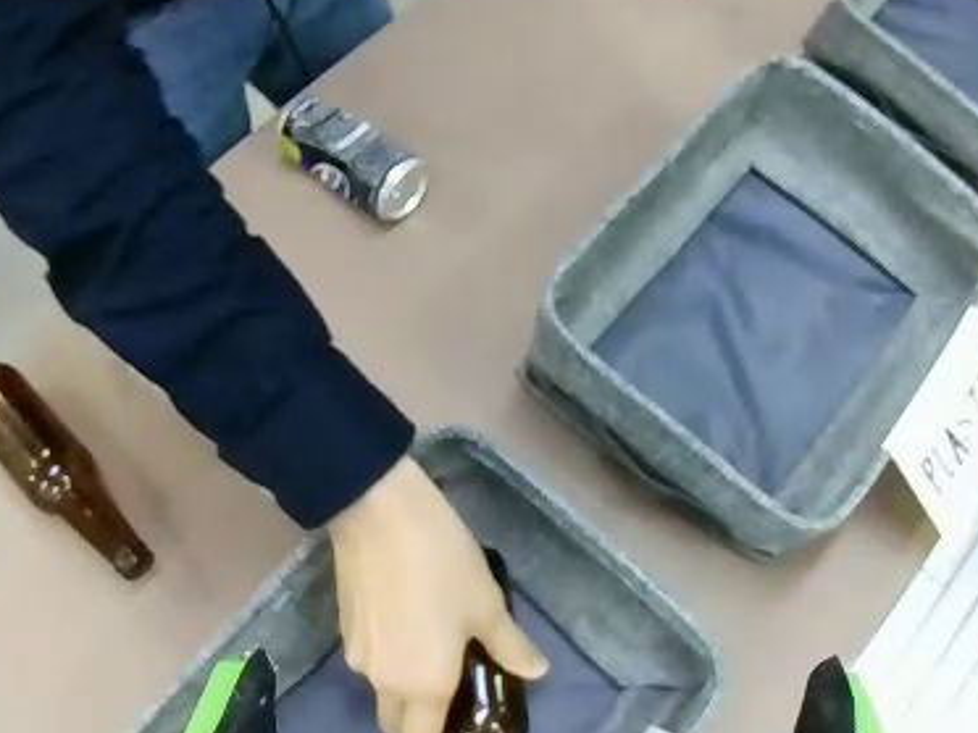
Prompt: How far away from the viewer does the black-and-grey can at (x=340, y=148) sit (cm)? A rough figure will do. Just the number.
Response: 67

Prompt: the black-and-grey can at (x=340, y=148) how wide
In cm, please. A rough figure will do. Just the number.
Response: 5

